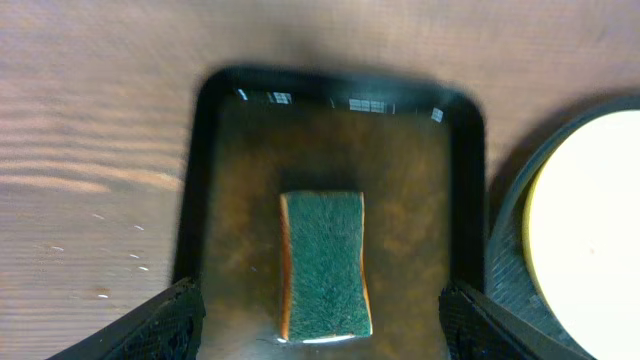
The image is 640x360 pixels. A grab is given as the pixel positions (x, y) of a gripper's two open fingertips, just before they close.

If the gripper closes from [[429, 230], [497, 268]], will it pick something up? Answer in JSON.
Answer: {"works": true}

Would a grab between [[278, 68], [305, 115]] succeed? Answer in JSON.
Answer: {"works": true}

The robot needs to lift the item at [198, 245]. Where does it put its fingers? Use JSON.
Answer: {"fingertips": [[335, 121], [344, 71]]}

